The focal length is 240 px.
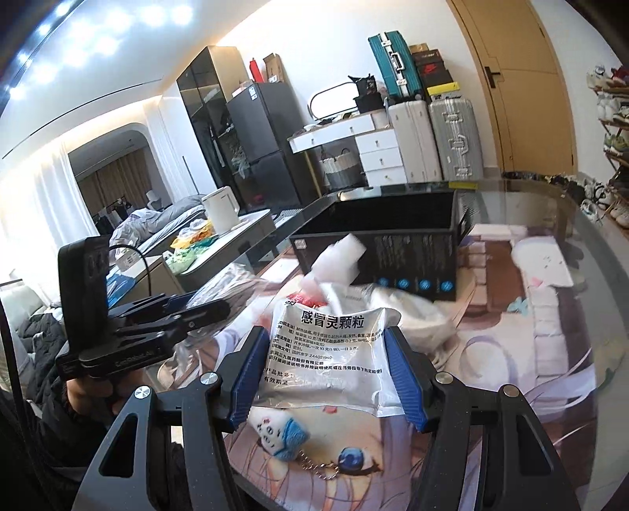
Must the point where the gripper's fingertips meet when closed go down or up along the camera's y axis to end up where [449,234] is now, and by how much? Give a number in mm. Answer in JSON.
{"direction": "up", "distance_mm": 68}

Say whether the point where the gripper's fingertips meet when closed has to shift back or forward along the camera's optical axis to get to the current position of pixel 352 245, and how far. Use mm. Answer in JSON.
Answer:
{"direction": "forward", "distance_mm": 77}

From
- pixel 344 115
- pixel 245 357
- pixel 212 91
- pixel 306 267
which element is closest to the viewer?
pixel 245 357

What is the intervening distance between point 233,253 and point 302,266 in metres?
0.85

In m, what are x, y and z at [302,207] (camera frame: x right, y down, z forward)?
(-0.252, -0.673, 2.434)

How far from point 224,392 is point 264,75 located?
2992 millimetres

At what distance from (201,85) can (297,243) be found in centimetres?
321.4

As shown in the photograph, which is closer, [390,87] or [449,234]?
[449,234]

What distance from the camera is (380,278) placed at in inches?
9.52

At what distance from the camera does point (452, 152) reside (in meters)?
1.46

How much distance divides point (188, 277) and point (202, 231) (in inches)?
18.81

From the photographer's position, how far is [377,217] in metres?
0.33

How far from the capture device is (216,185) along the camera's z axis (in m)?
2.90

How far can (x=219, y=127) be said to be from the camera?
233.5cm

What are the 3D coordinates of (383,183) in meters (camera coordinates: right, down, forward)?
(0.488, -0.764, 1.937)

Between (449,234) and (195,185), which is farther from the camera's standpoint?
(195,185)

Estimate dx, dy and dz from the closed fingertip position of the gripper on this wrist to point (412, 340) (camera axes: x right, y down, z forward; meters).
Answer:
(0.057, 0.009, 0.022)

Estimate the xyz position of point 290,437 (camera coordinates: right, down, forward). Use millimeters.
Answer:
(-22, 103, 124)

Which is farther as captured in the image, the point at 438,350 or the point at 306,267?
the point at 306,267

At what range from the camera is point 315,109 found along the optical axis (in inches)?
82.05

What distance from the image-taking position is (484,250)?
25.8 centimetres

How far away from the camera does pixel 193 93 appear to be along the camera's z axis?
2086mm

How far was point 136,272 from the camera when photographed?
0.65 m

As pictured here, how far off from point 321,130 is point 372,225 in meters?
1.92

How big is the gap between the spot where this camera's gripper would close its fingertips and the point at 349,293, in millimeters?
81

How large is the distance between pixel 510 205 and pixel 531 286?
260 millimetres

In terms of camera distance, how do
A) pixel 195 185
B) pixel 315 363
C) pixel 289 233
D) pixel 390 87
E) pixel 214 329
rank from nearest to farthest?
1. pixel 315 363
2. pixel 214 329
3. pixel 289 233
4. pixel 390 87
5. pixel 195 185
